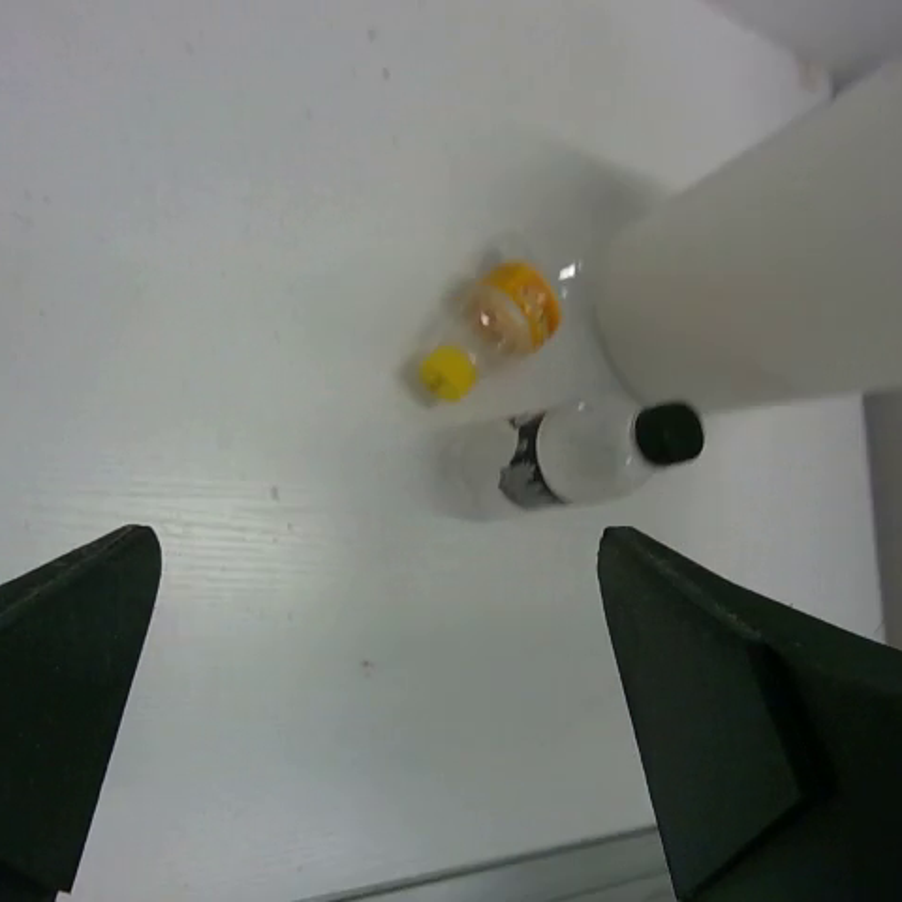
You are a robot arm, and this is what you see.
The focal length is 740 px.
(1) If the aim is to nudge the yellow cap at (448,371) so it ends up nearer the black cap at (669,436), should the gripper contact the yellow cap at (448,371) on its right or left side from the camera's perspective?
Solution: left
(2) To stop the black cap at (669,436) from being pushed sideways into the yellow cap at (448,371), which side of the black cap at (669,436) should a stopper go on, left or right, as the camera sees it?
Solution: left
